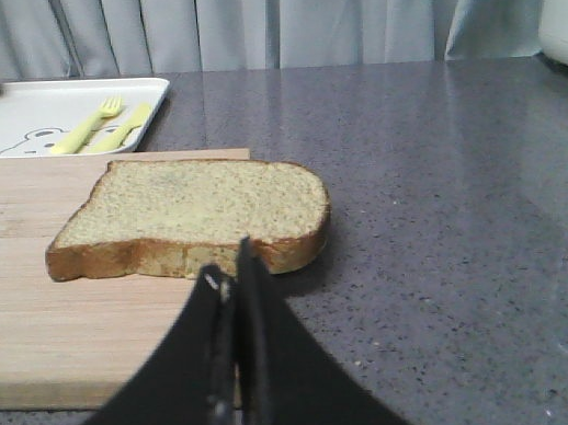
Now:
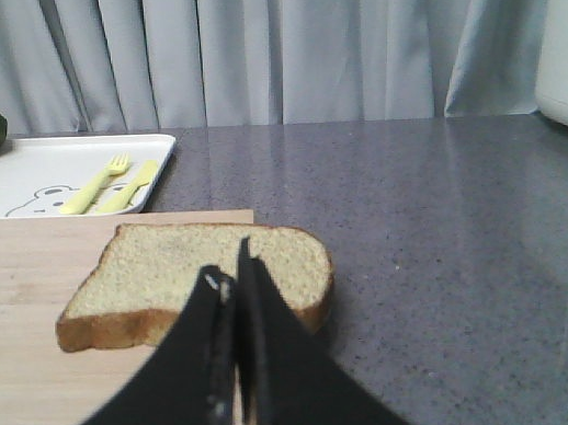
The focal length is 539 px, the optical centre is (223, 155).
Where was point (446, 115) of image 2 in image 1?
[447, 58]
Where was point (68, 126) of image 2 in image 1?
[59, 70]
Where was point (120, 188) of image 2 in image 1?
[112, 130]
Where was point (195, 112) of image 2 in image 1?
[190, 57]
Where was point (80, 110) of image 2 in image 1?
[71, 55]
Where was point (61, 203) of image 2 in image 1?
[53, 144]
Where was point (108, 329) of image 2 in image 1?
[99, 258]
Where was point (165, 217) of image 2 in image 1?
[158, 155]
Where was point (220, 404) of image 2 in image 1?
on the gripper
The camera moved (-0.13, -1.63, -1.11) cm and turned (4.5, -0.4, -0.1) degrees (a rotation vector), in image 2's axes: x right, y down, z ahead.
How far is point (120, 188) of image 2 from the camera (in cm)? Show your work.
Match in image 1: (112, 130)
Lens distortion: small
Corrected for the turn = (112, 130) rotated by (-4.5, 0.4, 0.1) degrees = (116, 172)
Shift in y = 172 - 188 = -16 px
Pixels from centre = 172 - 155 = 17 px
Depth = (focal length * move down - pixels from centre * move ahead) / shift = (539 * (-1.63) - 17 * (-1.11)) / (-16) = (-878.57 - (-18.87)) / (-16) = -859.7 / (-16) = 53.7 cm
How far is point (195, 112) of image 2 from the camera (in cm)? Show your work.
Match in image 1: (190, 57)
Lens distortion: small
Corrected for the turn = (190, 57) rotated by (-4.5, 0.4, 0.1) degrees = (194, 100)
Shift in y = 100 - 112 = -12 px
Pixels from centre = 100 - 155 = -55 px
Depth = (focal length * move down - pixels from centre * move ahead) / shift = (539 * (-1.63) - (-55) * (-1.11)) / (-12) = (-878.57 - 61.05) / (-12) = -939.62 / (-12) = 78.3 cm
